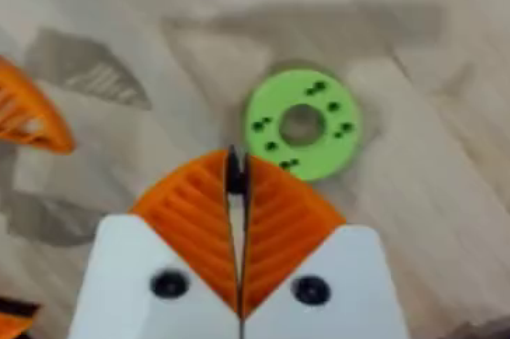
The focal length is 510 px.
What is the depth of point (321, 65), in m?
0.402
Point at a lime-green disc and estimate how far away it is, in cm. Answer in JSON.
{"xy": [301, 91], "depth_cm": 38.9}
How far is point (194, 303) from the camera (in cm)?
12.4
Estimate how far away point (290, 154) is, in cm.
40.3
